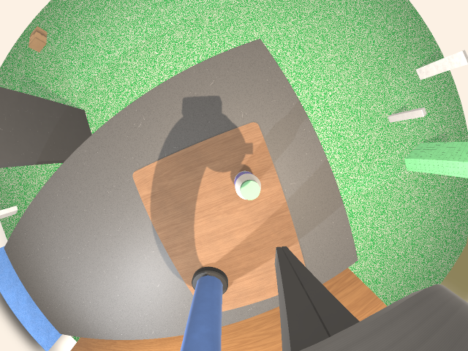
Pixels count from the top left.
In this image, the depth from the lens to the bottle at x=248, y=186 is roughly 28 cm.
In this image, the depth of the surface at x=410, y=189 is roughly 138 cm.
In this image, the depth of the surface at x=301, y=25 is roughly 120 cm.
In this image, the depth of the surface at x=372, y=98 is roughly 128 cm.
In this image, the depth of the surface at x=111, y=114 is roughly 125 cm.
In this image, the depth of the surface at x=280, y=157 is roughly 38 cm.
